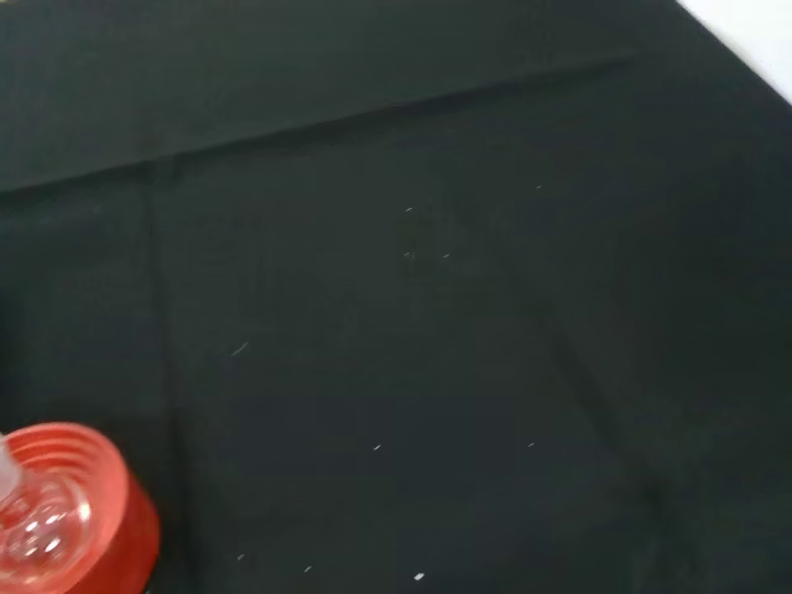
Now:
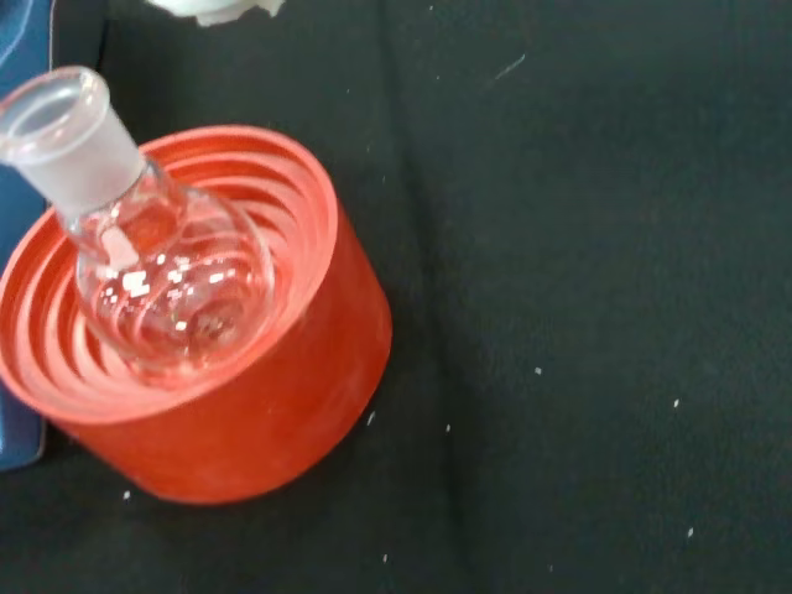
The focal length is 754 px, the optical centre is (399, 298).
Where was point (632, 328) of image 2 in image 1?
[295, 527]
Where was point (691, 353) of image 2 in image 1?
[323, 540]
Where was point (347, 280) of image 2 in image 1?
[132, 520]
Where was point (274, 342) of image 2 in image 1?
[91, 566]
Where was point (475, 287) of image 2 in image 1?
[211, 505]
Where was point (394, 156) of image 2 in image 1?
[163, 413]
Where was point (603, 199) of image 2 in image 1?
[286, 445]
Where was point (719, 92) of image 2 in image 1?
[352, 375]
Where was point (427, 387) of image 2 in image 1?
[181, 573]
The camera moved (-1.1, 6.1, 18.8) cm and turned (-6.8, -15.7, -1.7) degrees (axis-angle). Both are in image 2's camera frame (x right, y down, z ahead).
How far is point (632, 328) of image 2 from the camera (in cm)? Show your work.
Match in image 1: (295, 527)
Lens distortion: small
Without the rotation = (295, 527) rotated by (6.8, 15.7, 1.7) degrees = (498, 432)
Shift in x = 498 − 632 = -134 px
Pixels from centre = 498 − 399 = 99 px
Depth = (focal length × move right − pixels from centre × move ahead) / shift = (754 × (-1.1) − 99 × 18.8) / (-134) = (-829.4 − 1861.2) / (-134) = -2690.6 / (-134) = 20.1 cm
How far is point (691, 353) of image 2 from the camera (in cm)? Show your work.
Match in image 1: (323, 540)
Lens distortion: small
Without the rotation = (323, 540) rotated by (6.8, 15.7, 1.7) degrees = (525, 446)
Shift in x = 525 − 691 = -166 px
Pixels from centre = 525 − 399 = 126 px
Depth = (focal length × move right − pixels from centre × move ahead) / shift = (754 × (-1.1) − 126 × 18.8) / (-166) = (-829.4 − 2368.8) / (-166) = -3198.2 / (-166) = 19.3 cm
